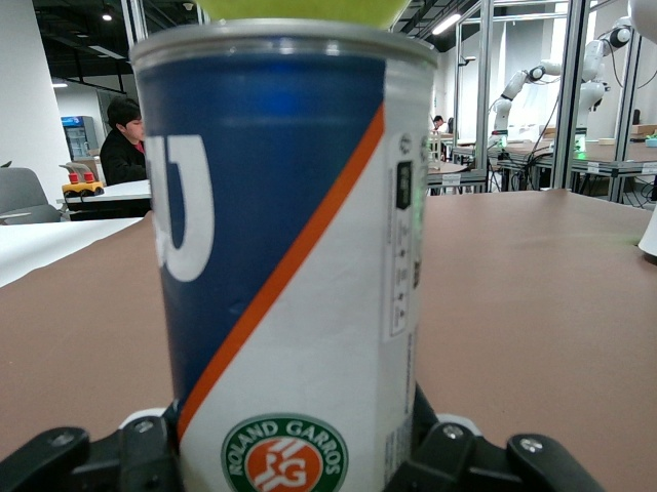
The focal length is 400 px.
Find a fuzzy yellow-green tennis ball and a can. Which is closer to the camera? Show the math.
Fuzzy yellow-green tennis ball: pixel (377, 17), depth ≈ 9.4 cm
Can: pixel (285, 123), depth ≈ 7.3 cm
Depths: 7.3 < 9.4
Closer: can
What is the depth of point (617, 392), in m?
0.290
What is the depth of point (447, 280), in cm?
52.3
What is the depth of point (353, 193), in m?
0.079
